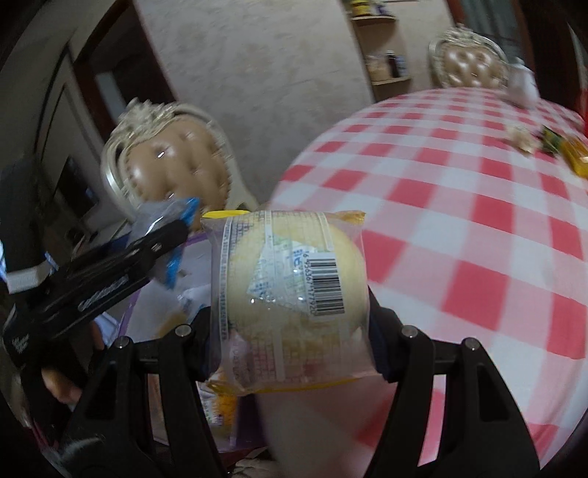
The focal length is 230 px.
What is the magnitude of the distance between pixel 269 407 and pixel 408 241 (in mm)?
183

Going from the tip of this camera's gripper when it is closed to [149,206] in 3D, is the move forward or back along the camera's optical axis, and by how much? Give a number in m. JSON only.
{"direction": "forward", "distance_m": 0.035}

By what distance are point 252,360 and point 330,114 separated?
41.42 inches

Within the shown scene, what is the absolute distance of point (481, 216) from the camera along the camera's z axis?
176 millimetres

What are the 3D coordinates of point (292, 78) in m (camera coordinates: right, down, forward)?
(-0.023, -0.676, 0.850)

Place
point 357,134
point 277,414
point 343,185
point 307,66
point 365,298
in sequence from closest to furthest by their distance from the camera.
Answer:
point 365,298, point 277,414, point 343,185, point 357,134, point 307,66

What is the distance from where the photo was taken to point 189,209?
16.6 centimetres

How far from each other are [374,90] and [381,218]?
0.927 m

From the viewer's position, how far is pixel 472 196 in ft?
0.654

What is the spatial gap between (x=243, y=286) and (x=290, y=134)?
3.532ft

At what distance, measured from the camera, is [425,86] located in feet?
3.149

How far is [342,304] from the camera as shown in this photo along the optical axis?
0.271ft

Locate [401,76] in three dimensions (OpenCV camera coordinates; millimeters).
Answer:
(520, -762, 848)

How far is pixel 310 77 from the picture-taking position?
83.6cm

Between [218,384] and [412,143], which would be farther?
[412,143]

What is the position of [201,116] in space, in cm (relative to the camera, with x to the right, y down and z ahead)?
(-35.9, -42.2, 71.3)

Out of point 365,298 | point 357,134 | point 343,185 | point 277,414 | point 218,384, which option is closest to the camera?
point 218,384

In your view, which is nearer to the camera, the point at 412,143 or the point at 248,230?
the point at 248,230

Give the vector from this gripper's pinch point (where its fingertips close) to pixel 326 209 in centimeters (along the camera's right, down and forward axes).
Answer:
(3.4, -6.0, 14.4)

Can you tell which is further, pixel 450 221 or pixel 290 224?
pixel 450 221

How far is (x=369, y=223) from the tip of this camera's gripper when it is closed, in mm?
133

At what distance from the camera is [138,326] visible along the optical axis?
11.01 inches

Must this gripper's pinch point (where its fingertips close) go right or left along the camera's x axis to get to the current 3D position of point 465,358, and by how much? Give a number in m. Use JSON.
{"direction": "right", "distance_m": 0.058}

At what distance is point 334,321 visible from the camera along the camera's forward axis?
0.261 feet

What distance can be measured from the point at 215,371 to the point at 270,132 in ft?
3.687

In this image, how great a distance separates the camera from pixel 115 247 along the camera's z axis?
0.503ft

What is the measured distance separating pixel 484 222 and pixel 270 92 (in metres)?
1.024
